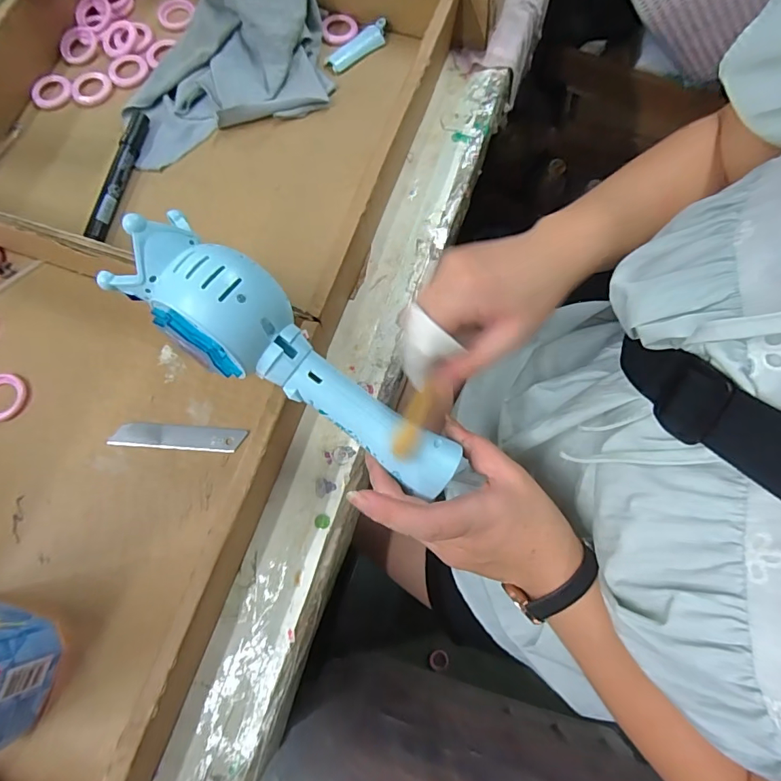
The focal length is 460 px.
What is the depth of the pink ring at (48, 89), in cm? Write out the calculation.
Endpoints: (30, 92), (71, 92)
Actual size ~ 3.9 cm
Size in the image = 71 - 30 = 41 px
Depth = focal length * actual size / size in the image = 460 * 3.9 / 41 = 43.8 cm
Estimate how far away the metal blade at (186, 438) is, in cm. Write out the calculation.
Endpoints: (113, 433), (243, 441)
Actual size ~ 9.8 cm
Size in the image = sqrt((243 - 113)**2 + (441 - 433)**2) = 130 px
Depth = focal length * actual size / size in the image = 460 * 9.8 / 130 = 34.7 cm
